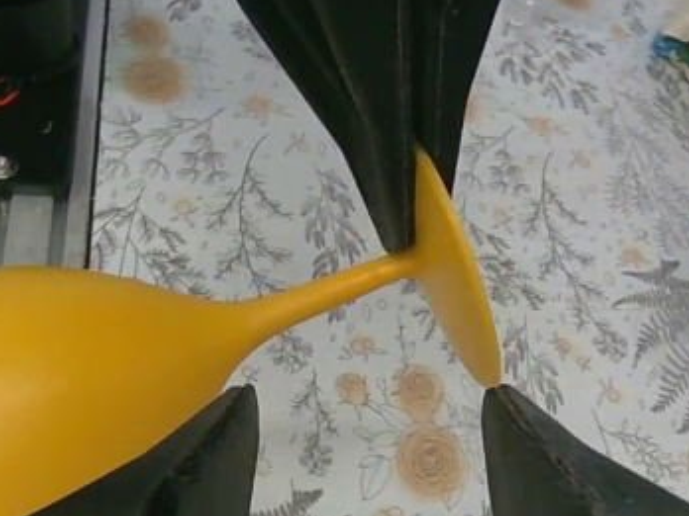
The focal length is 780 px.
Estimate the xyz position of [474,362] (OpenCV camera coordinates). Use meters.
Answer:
(0.031, 0.025, 0.185)

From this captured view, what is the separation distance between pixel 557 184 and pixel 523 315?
0.366 ft

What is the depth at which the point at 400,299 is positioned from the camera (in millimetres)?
458

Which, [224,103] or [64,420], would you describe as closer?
[64,420]

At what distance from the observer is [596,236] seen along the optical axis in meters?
0.518

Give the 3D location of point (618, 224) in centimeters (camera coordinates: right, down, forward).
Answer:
(18.9, -2.3, 52.8)

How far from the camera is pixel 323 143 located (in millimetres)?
504

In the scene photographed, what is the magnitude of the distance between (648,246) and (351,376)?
9.38 inches

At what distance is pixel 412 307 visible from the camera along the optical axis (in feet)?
1.500

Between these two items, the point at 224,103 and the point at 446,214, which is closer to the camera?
the point at 446,214

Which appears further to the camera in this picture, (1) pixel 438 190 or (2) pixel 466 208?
(2) pixel 466 208

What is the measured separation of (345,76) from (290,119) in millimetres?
363

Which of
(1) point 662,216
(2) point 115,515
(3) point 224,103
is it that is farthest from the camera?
(1) point 662,216

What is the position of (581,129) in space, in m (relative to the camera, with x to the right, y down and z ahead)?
(0.173, -0.094, 0.566)

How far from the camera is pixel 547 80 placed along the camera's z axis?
584 millimetres

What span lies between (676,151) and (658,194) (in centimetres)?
5.1

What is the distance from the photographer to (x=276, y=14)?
182 mm

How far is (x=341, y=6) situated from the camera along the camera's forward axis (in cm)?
13.9

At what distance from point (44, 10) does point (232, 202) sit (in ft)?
0.469

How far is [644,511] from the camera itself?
0.082 meters

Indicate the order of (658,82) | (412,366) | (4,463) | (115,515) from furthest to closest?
1. (658,82)
2. (412,366)
3. (4,463)
4. (115,515)

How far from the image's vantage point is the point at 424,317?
45.6 centimetres

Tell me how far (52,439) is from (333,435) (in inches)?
10.26
